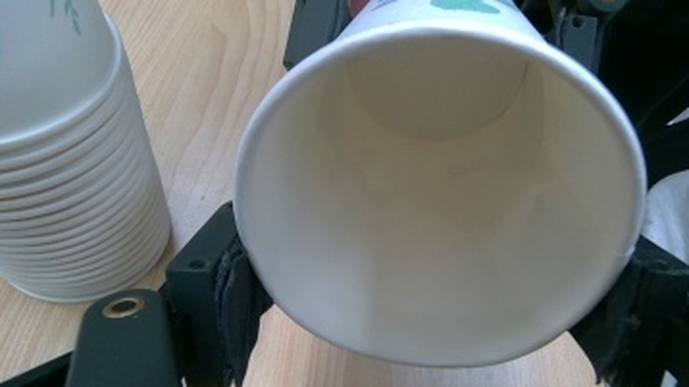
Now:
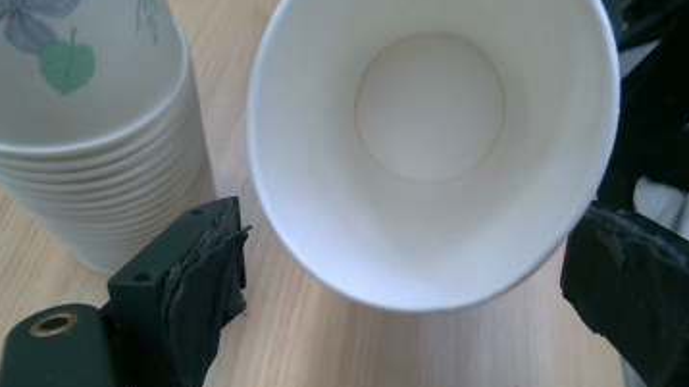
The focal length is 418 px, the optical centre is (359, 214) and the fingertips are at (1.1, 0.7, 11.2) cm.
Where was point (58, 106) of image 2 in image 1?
out of view
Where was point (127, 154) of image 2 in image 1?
[52, 155]
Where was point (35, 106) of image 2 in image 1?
out of view
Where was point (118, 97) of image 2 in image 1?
[34, 87]
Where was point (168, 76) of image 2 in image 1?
[97, 69]
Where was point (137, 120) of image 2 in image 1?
[61, 115]
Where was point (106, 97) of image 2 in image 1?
[19, 87]
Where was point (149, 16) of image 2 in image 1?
[66, 0]
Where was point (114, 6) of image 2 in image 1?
out of view
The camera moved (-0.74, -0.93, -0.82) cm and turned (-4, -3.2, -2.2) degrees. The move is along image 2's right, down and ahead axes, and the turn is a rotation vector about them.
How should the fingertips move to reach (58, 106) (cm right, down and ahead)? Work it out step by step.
Match in image 1: out of view, so can't triangulate
Estimated depth ≈ 10.1 cm
Right of the camera = (x - centre x) × depth / focal length = (58 - 359) × 10.1 / 418 = -7.3 cm
Down from the camera = (y - centre y) × depth / focal length = (106 - 214) × 10.1 / 418 = -2.6 cm
From the fingertips = (right, down, depth) - fingertips = (-7.3, -2.6, 10.1) - (1.1, 0.7, 11.2) = (-8.4, -3.3, -1.1) cm
Between the fingers? no
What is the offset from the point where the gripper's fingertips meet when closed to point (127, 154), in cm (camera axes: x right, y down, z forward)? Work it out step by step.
Match in image 1: (52, 155)
Lens distortion: small
With the camera's turn undone = (52, 155) rotated by (4, 3.2, 2.2) degrees = (86, 117)
Parallax in x = 86 - 127 = -41 px
Pixels from centre = 86 - 359 = -273 px
Depth = (focal length × move right - pixels from centre × move ahead) / parallax = (418 × (-0.74) - (-273) × (-0.82)) / (-41) = (-309.32 - 223.86) / (-41) = -533.18 / (-41) = 13.0 cm
Right of the camera = (x - centre x) × depth / focal length = (127 - 359) × 13.0 / 418 = -7.2 cm
Down from the camera = (y - centre y) × depth / focal length = (154 - 214) × 13.0 / 418 = -1.9 cm
From the fingertips = (right, down, depth) - fingertips = (-7.2, -1.9, 13.0) - (1.1, 0.7, 11.2) = (-8.3, -2.6, 1.8) cm
Between the fingers? no
